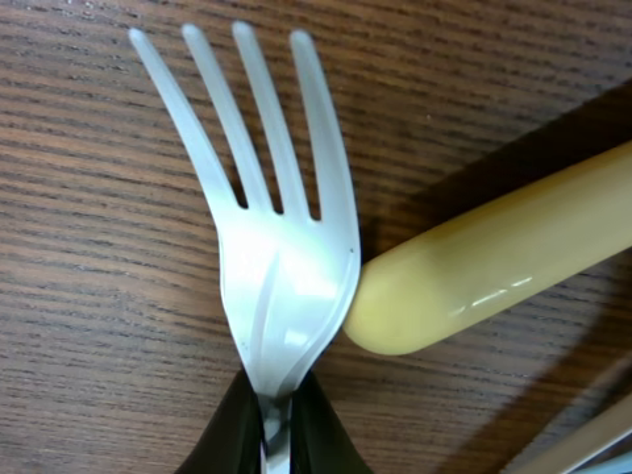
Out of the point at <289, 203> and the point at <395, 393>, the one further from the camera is the point at <395, 393>.
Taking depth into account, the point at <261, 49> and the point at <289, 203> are 2.7 cm apart.
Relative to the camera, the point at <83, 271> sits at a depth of 8.4 cm.
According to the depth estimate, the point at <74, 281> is 8.5 cm from the camera.
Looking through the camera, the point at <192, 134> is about 7.5 cm away.
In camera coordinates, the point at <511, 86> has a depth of 7.5 cm.
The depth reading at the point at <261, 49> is 7.0 cm.
